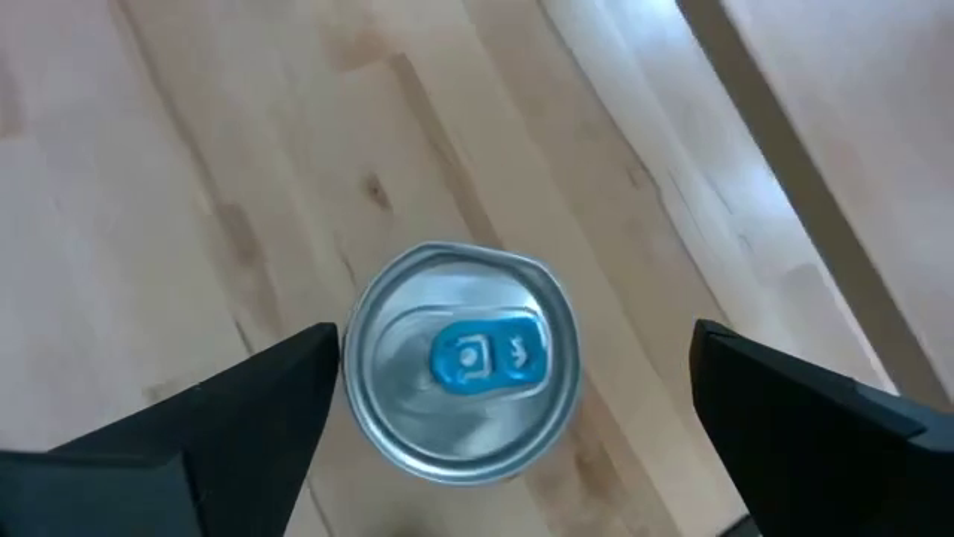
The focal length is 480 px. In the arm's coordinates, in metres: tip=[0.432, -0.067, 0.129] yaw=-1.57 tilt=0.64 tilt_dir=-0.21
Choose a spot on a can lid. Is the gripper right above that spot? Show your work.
Can lid: at (458, 363)
Where the gripper would land: (516, 349)
Offset right in the image ≈ -0.013 m
Offset up in the image ≈ -0.004 m
Image right, in the arm's axes = (cos(yaw), sin(yaw)) = (cos(-1.57), sin(-1.57)) = (0.001, -1.000)
Image up, in the arm's axes = (-sin(yaw), cos(yaw)) = (1.000, 0.001)
Move = offset right × image right + offset up × image up = -0.013 × (0.001, -1.000) + (-0.004) × (1.000, 0.001) = (-0.004, 0.013) m
New position = tip + move = (0.432, -0.067) + (-0.004, 0.013) = (0.428, -0.054) m
Length of the move = √((-0.004)² + 0.013²) = 0.014 m
Lined up (within 0.02 m)? 0.014 < 0.02, so yes
